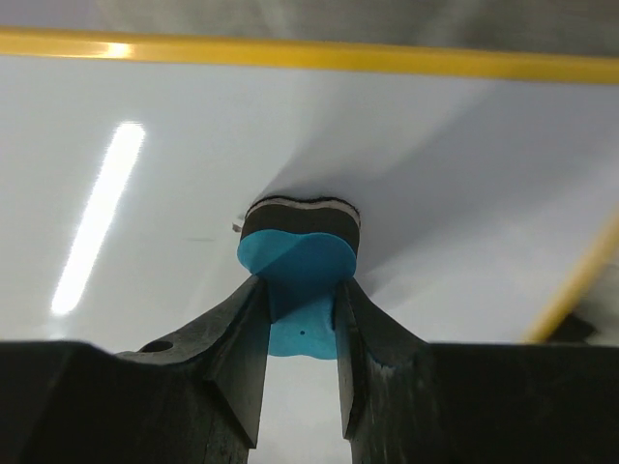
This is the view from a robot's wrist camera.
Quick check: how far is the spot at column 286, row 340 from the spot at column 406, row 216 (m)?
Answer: Roughly 0.069 m in a straight line.
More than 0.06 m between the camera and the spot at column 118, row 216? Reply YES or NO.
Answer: YES
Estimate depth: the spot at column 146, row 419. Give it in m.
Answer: It's roughly 0.047 m from the lens.
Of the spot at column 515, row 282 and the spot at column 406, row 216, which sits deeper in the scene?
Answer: The spot at column 515, row 282 lies farther out.
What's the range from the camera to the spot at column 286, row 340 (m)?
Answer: Looks like 0.150 m.
